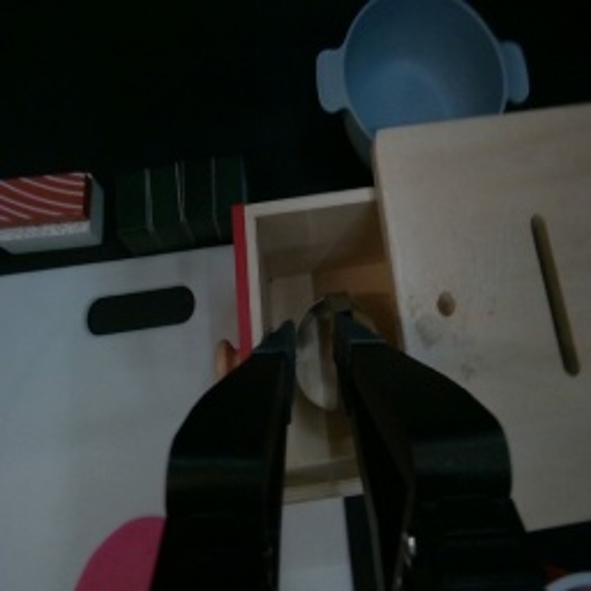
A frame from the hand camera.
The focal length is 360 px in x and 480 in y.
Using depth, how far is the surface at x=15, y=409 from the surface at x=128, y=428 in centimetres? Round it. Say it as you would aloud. nine centimetres
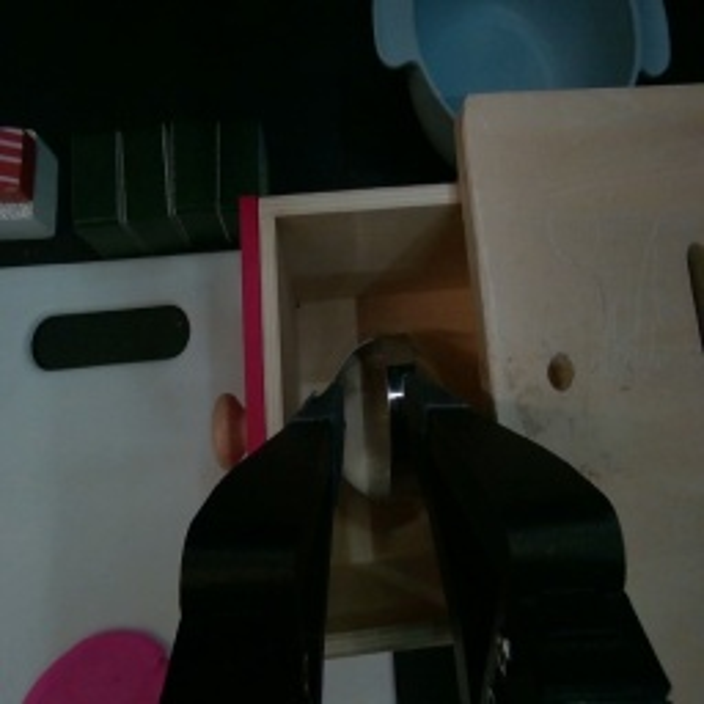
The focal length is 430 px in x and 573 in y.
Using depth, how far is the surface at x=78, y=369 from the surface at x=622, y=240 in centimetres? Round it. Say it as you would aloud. twenty-six centimetres
